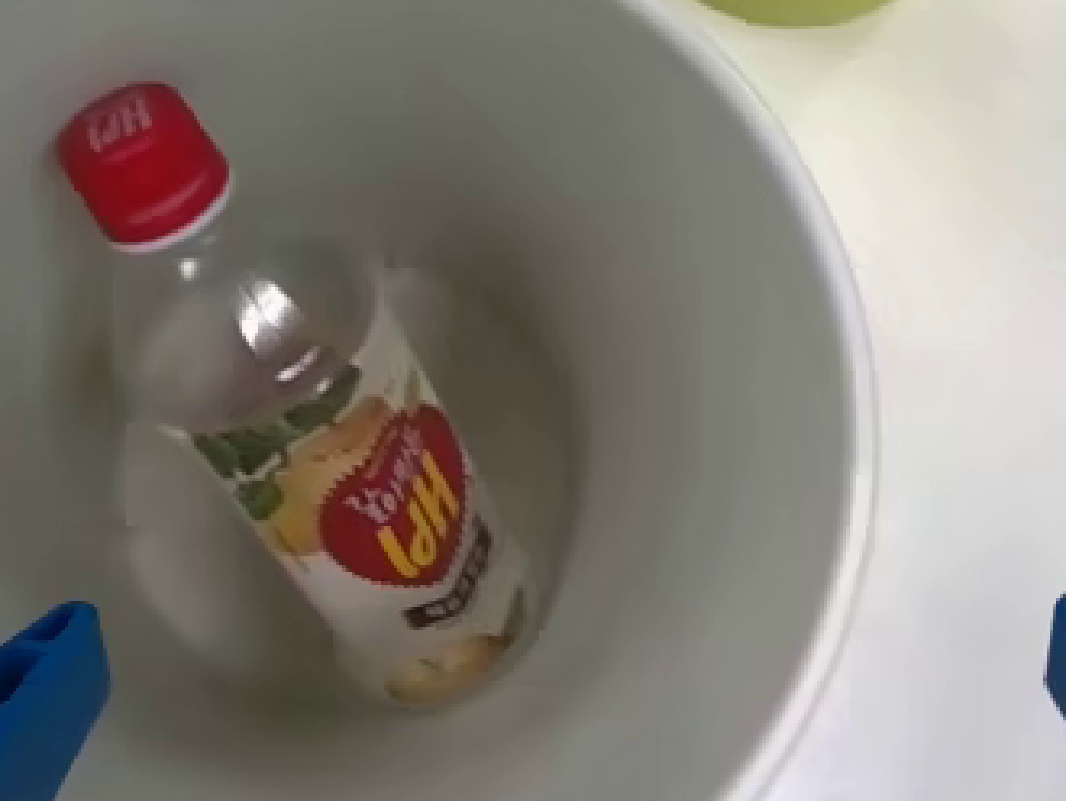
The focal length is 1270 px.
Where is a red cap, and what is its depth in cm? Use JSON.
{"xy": [140, 163], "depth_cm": 27.8}
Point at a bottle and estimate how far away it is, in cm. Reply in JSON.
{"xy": [308, 402], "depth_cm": 29.3}
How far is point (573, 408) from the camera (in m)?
0.435
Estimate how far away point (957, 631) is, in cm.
47.1
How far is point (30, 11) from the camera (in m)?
0.243
